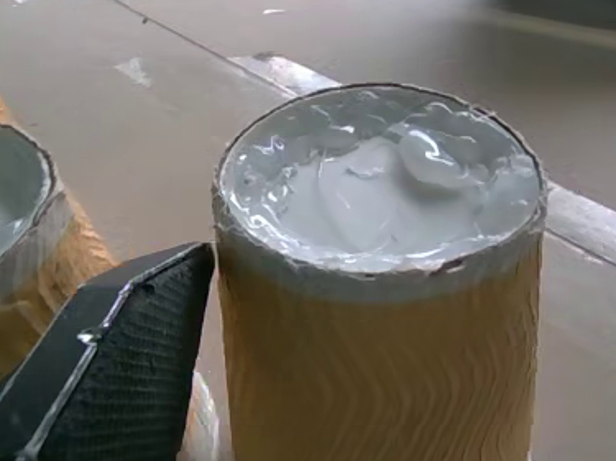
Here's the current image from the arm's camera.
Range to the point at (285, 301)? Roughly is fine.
10 centimeters.

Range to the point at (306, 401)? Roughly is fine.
10 centimeters.

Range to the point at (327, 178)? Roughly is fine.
11 centimeters.

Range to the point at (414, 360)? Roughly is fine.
10 centimeters.

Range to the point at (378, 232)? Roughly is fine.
10 centimeters.

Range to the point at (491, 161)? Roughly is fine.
11 centimeters.

